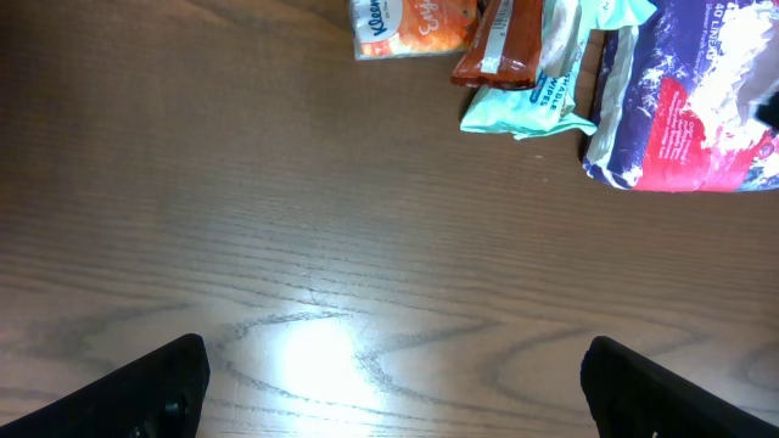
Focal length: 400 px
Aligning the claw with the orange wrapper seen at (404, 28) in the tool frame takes 1cm to the right and 7cm up.
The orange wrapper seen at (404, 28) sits 19cm from the gripper's fingertips.
